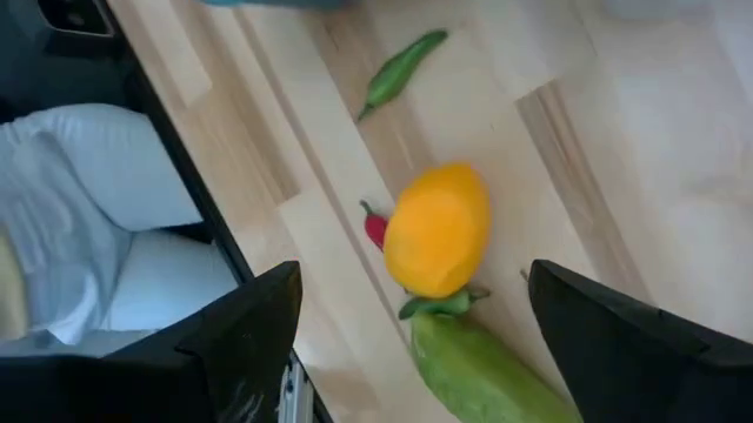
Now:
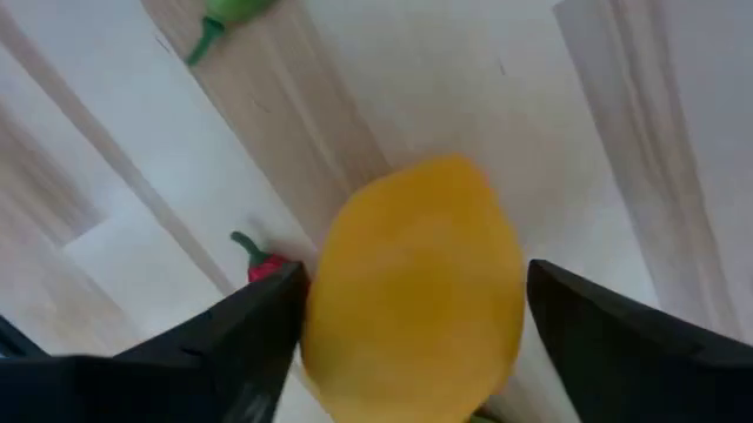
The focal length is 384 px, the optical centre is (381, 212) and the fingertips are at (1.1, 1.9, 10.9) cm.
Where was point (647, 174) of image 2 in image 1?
[569, 181]
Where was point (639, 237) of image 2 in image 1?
[569, 214]
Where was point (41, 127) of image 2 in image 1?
[286, 147]
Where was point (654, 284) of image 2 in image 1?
[585, 249]
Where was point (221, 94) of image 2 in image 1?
[367, 136]
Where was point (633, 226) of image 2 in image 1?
[565, 207]
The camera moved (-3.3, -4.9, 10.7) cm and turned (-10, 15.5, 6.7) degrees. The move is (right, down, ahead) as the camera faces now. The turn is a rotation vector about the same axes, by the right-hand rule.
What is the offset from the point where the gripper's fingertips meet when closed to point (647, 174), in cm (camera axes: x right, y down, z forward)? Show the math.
Match in image 1: (569, 181)
Lens distortion: small
Corrected for the turn = (569, 181) rotated by (10, -15.5, -6.7) degrees = (448, 102)
Disparity in x = 448 − 647 = -199 px
Pixels from centre = 448 − 381 = 67 px
Depth = (focal length × move right − pixels from centre × move ahead) / disparity = (384 × (-3.3) − 67 × 10.7) / (-199) = (-1267.2 − 716.9) / (-199) = -1984.1 / (-199) = 10.0 cm
Right of the camera = (x − centre x) × depth / focal length = (647 − 381) × 10.0 / 384 = 6.9 cm
Down from the camera = (y − centre y) × depth / focal length = (174 − 212) × 10.0 / 384 = -1.0 cm
From the fingertips = (right, down, depth) − fingertips = (6.9, -1.0, 10.0) − (1.1, 1.9, 10.9) = (5.8, -2.9, -0.9) cm
Between the fingers? no
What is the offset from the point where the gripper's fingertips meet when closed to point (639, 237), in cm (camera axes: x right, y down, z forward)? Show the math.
Match in image 1: (569, 214)
Lens distortion: small
Corrected for the turn = (569, 214) rotated by (10, -15.5, -6.7) degrees = (450, 134)
Disparity in x = 450 − 639 = -189 px
Pixels from centre = 450 − 381 = 69 px
Depth = (focal length × move right − pixels from centre × move ahead) / disparity = (384 × (-3.3) − 69 × 10.7) / (-189) = (-1267.2 − 738.3) / (-189) = -2005.5 / (-189) = 10.6 cm
Right of the camera = (x − centre x) × depth / focal length = (639 − 381) × 10.6 / 384 = 7.1 cm
Down from the camera = (y − centre y) × depth / focal length = (237 − 212) × 10.6 / 384 = 0.7 cm
From the fingertips = (right, down, depth) − fingertips = (7.1, 0.7, 10.6) − (1.1, 1.9, 10.9) = (6.0, -1.2, -0.3) cm
Between the fingers? no
